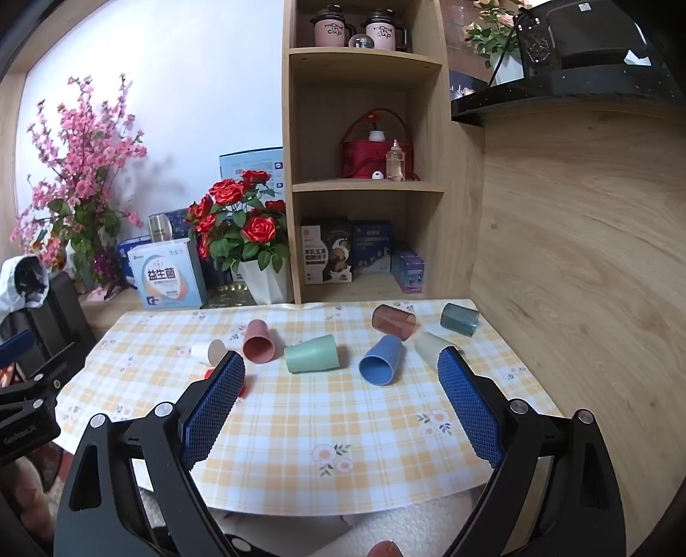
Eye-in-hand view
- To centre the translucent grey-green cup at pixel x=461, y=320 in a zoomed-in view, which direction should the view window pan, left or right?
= right
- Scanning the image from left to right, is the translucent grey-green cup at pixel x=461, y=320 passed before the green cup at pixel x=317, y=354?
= no
